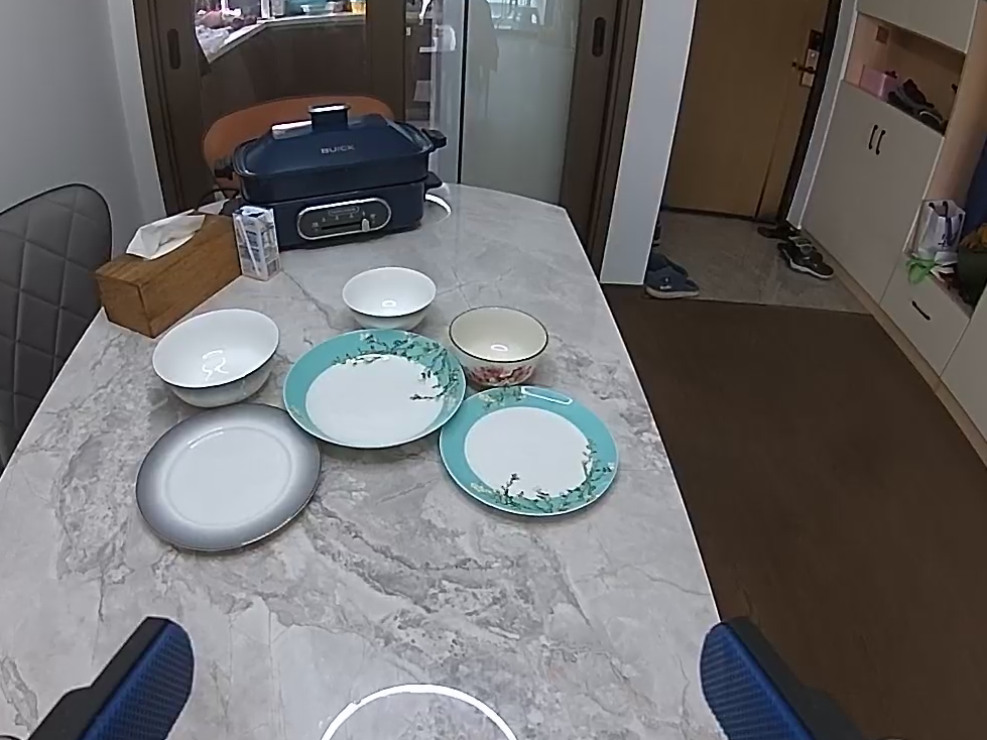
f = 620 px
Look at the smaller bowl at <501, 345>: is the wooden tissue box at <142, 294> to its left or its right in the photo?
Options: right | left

left

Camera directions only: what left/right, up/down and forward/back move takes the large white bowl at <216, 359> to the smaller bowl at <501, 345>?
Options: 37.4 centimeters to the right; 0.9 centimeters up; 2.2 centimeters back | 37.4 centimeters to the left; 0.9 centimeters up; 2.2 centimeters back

37.4 centimeters to the right; 0.9 centimeters up; 2.2 centimeters back

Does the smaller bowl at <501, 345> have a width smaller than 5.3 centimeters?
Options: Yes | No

No

